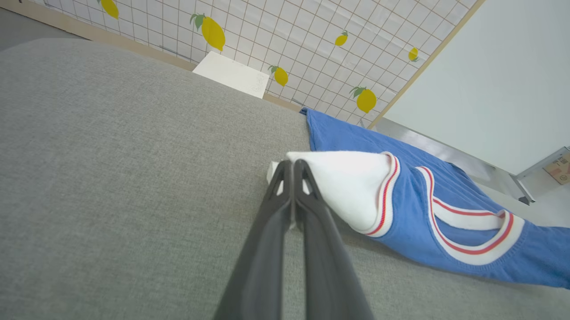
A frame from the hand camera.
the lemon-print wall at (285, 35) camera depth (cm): 68.6
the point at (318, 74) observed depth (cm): 76.7
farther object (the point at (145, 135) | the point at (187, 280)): point at (145, 135)
